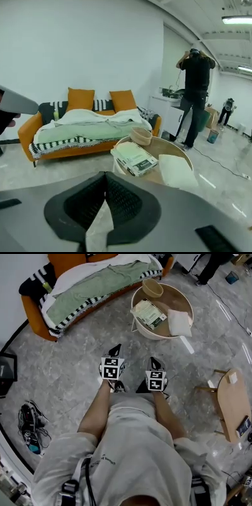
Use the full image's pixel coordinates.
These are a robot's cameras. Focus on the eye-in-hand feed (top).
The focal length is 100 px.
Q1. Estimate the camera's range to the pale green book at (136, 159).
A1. 558 millimeters

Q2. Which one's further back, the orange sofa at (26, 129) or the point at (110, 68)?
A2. The point at (110, 68)

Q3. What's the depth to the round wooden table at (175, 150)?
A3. 868 millimeters

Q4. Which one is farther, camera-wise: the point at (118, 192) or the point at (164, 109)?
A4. The point at (164, 109)

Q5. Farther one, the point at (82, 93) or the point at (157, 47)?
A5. The point at (157, 47)

